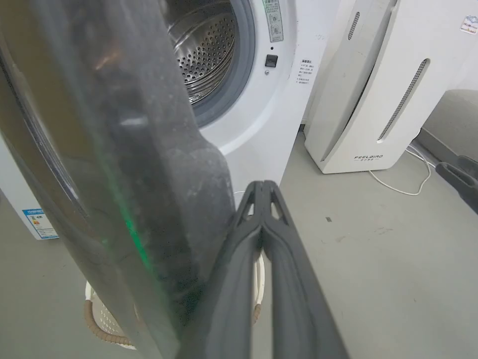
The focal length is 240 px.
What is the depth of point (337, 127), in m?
0.896
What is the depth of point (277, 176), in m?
0.663
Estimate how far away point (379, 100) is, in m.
0.787
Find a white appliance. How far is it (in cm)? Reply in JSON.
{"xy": [408, 41], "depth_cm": 66.3}
